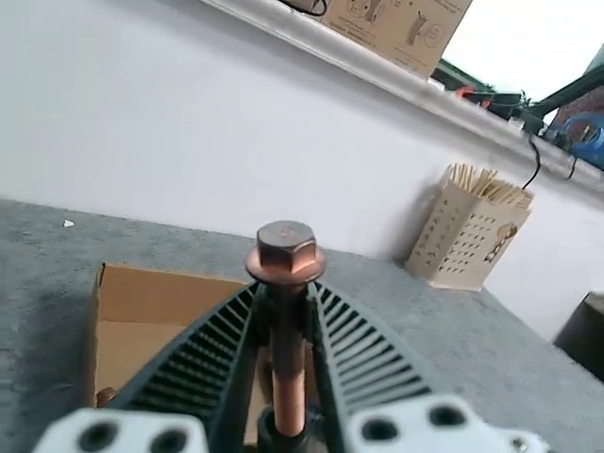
distance from the box at pixel (142, 316) to the white wall at pixel (190, 124) in centimeters? Answer in JSON.

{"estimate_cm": 21.7}

How far back from the lens is the white wall at pixel (190, 124) in centimeters? Answer in JSON.

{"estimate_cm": 45.8}

Give me the range from the camera to the copper bolt at pixel (285, 260). I need it in centimeters. Answer in JSON.

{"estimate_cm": 11.4}

If you measured from the camera, how much farther would the box at pixel (142, 316) be than the point at (336, 385) in centimeters? Answer in JSON.

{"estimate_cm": 25.3}

